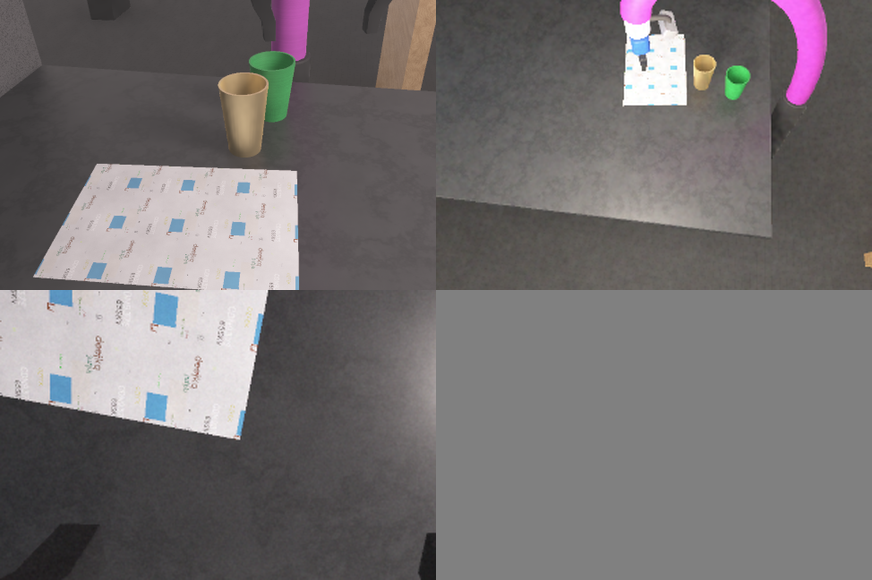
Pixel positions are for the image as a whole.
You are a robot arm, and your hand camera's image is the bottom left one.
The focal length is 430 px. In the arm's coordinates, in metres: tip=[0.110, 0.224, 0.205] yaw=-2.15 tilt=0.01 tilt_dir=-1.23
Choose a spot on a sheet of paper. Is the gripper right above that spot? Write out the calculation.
Sheet of paper: at (93, 299)
Where the gripper would land: (265, 348)
Gap right in the picture ≈ -0.129 m
Gap up in the picture ≈ 0.033 m
Picture right, in the arm's axes = (cos(yaw), sin(yaw)) = (cos(-2.15), sin(-2.15)) = (-0.547, -0.837)
Picture up, in the arm's axes = (-sin(yaw), cos(yaw)) = (0.837, -0.547)
Move = gap right × picture right + gap up × picture up = -0.129 × (-0.547, -0.837) + 0.033 × (0.837, -0.547) = (0.098, 0.090) m
Target = tip + move = (0.110, 0.224) + (0.098, 0.090) = (0.208, 0.314) m
Length of the move = √(0.098² + 0.090²) = 0.133 m
Lined up (within 0.02 m)? 0.133 ≥ 0.02, so no
